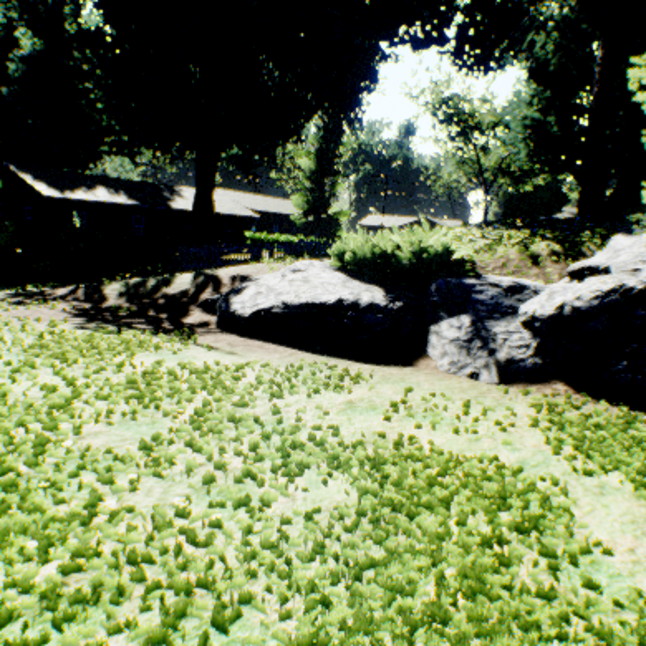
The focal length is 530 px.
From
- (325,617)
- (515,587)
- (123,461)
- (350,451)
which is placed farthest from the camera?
(350,451)

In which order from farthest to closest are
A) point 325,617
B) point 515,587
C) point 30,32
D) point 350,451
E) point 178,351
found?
point 30,32, point 178,351, point 350,451, point 515,587, point 325,617

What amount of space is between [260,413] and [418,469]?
1931 mm

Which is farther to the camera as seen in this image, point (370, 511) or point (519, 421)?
point (519, 421)

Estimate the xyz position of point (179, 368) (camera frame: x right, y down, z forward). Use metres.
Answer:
(-1.98, 0.63, 7.32)

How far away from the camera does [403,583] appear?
3099mm

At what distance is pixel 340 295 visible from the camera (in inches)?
372

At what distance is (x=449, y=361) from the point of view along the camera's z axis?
8437 millimetres

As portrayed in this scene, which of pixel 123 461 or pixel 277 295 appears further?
pixel 277 295

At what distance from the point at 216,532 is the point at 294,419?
225 cm

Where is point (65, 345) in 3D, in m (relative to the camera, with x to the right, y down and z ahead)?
(-3.75, 0.33, 7.69)

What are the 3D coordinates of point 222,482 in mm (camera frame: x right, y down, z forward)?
(-804, 1280, 4255)

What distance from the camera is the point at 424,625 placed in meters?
2.84

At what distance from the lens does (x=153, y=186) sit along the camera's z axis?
161 feet

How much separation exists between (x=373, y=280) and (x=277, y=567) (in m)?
8.00

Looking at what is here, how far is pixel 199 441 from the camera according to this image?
16.0ft

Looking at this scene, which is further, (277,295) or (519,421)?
(277,295)

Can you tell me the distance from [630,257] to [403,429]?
5.49 metres

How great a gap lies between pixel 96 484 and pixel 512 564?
9.95 ft

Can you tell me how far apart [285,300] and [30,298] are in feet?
19.3

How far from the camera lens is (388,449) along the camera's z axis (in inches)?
204

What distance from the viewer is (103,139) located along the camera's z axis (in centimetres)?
3844

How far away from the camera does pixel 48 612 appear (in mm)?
2665
